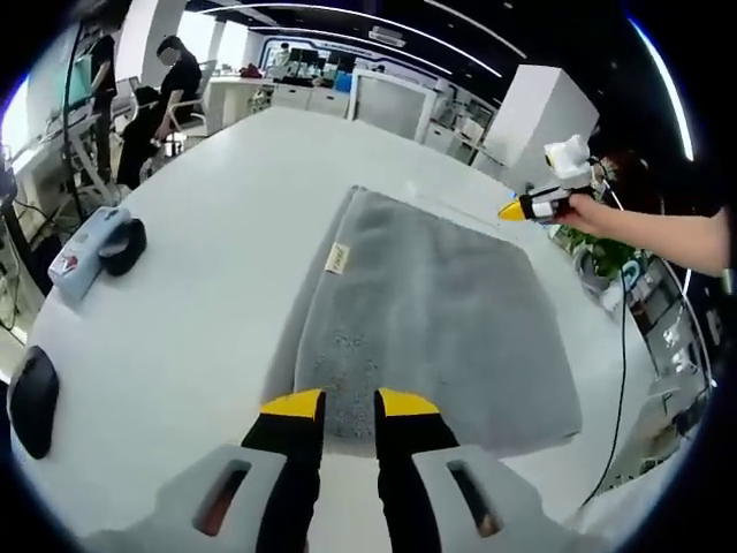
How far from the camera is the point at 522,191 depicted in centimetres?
276.7

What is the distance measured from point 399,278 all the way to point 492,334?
0.122m

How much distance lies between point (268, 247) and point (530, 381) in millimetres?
316

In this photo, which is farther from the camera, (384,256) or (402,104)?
(402,104)

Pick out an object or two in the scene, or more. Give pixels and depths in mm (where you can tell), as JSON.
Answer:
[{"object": "black mouse", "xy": [32, 401]}, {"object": "white table", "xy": [220, 243], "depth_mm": 213}, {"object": "pale blue box", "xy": [86, 239]}]

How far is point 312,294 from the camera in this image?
20.9 cm

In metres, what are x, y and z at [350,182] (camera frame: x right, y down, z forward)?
(-0.016, -0.165, 0.389)

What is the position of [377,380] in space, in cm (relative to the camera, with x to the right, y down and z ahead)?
(1.3, 7.4, 16.9)

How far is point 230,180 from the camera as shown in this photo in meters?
0.294

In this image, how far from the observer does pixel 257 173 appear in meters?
0.327

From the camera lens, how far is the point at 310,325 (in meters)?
0.184

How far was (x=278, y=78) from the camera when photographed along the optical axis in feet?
6.375

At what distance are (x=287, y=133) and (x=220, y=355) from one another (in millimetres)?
564

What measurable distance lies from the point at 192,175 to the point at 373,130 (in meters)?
0.727

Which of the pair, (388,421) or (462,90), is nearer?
(388,421)

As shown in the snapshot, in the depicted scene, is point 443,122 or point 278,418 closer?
point 278,418

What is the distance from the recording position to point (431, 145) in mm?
2401

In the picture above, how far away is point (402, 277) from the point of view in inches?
10.17
